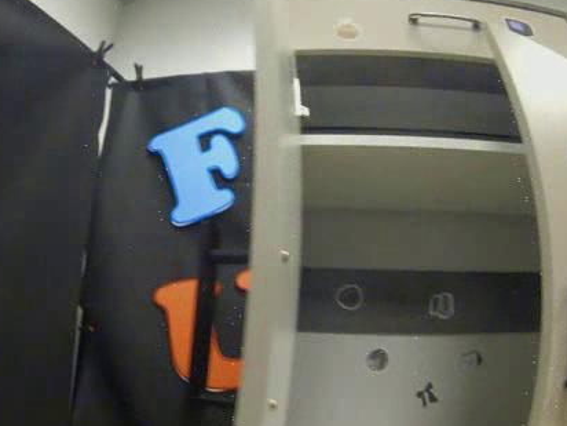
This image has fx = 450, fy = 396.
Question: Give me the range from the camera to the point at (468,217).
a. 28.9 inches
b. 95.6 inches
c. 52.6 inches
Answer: a

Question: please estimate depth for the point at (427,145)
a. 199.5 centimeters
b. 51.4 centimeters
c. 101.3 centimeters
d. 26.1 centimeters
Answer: b

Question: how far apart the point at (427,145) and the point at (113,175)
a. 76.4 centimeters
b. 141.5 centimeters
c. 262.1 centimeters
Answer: a

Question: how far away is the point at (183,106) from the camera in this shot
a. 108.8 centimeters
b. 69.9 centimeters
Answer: a

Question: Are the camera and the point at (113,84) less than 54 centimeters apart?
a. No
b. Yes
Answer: a

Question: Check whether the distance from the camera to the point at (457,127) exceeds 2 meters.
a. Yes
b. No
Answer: b

